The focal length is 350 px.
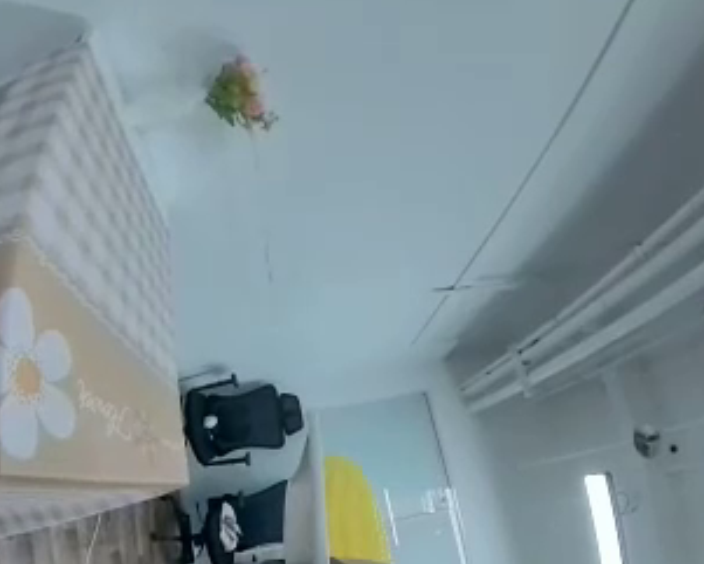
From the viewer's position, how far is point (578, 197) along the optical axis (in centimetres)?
167.6

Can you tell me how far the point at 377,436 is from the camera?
283.5cm

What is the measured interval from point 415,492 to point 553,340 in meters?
1.67

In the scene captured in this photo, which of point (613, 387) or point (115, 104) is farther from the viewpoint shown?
point (613, 387)

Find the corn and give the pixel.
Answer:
(354, 501)

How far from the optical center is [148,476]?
19.32 inches

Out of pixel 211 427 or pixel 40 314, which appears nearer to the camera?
pixel 40 314

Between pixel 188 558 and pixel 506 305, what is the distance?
2.99m

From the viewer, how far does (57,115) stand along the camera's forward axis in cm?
44.5

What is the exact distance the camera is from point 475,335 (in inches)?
115.18

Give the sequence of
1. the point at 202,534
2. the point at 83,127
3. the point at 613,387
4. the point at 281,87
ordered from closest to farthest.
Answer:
the point at 83,127
the point at 281,87
the point at 202,534
the point at 613,387

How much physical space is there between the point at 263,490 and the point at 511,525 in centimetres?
227.6

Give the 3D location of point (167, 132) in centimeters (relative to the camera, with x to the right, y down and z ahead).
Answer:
(-46.1, -42.0, 87.6)

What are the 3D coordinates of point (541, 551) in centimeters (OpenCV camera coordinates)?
(188.9, 230.9, 249.5)

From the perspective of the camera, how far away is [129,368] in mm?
548

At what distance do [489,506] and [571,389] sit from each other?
4.115 feet

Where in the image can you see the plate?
[305,527]

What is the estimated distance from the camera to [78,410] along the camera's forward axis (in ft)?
1.14

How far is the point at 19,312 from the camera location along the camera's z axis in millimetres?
287
